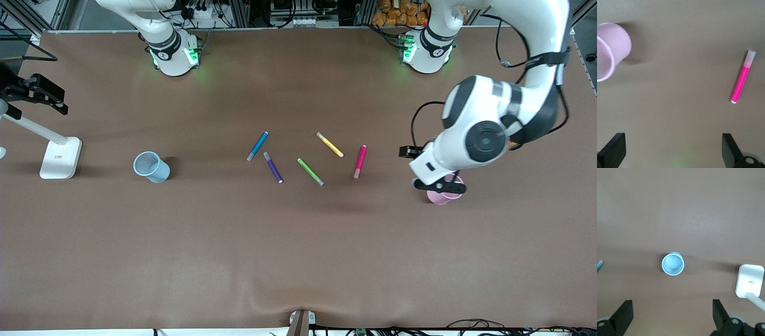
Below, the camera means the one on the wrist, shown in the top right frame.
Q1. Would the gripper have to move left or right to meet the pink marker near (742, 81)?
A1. The pink marker near (742, 81)? right.

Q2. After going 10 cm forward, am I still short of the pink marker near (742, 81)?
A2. yep

